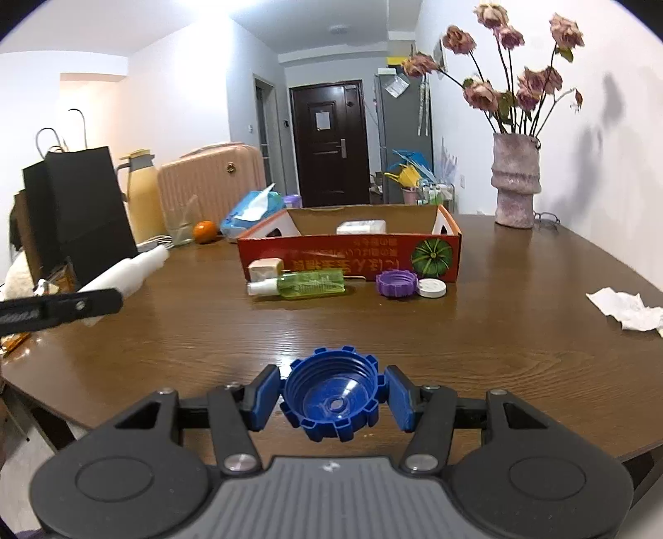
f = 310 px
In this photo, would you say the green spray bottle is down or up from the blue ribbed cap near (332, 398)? up
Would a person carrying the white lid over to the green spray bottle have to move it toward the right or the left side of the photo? left
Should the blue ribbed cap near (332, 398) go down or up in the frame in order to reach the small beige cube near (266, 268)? up
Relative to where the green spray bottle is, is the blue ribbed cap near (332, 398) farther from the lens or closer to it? closer
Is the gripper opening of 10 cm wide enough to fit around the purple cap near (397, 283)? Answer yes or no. yes
